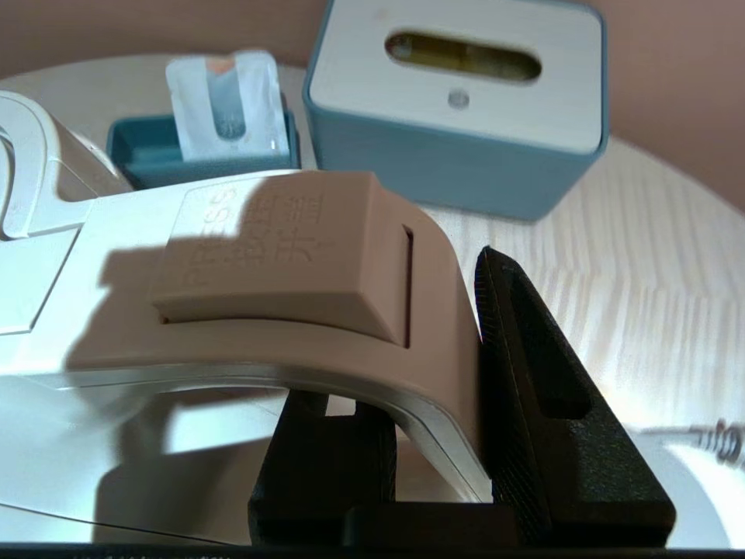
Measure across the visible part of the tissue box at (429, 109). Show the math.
Real size ~ 16.5 cm
Endpoints: (306, 109), (607, 109)
Apparent size = 607 - 306 = 301 px
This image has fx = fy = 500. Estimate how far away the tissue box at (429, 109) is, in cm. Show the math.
Depth = focal length * real size / apparent size = 500 * 16.5 / 301 = 27.4 cm
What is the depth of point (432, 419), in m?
0.081
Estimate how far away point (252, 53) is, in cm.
31.3
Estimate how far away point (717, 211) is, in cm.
37.0
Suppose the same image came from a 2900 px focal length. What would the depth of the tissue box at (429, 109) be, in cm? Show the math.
Depth = focal length * real size / apparent size = 2900 * 16.5 / 301 = 159.0 cm
